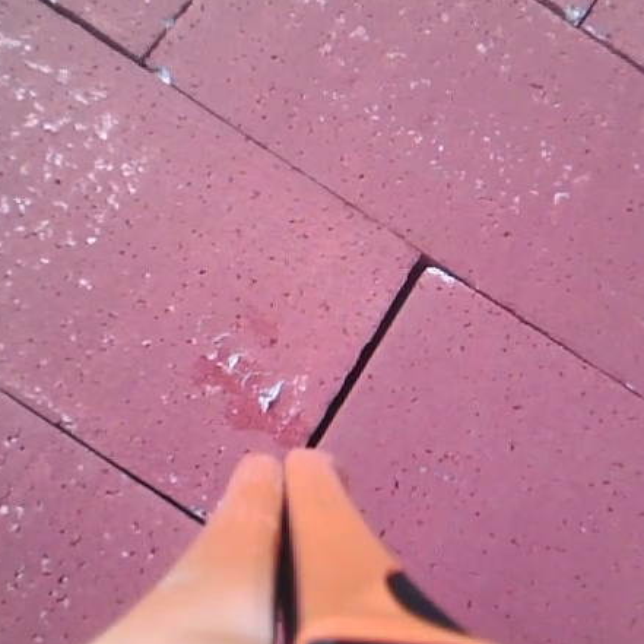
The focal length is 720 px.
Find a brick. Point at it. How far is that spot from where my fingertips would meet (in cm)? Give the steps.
Where the fingertips would meet: pixel (289, 506), depth ≈ 12.0 cm
Brick: pixel (574, 524), depth ≈ 24.7 cm
Ahead = object depth - fingertip depth = 24.7 - 12.0 = 12.7 cm
Right of the fingertips ≈ 9.7 cm
Down from the fingertips ≈ 4.0 cm
Distance = √(ahead² + right² + down²) = √(12.7² + 9.7² + 4.0²) = 16.5 cm
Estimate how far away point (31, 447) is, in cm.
22.8
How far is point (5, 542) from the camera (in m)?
0.221
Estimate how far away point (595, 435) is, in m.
0.255
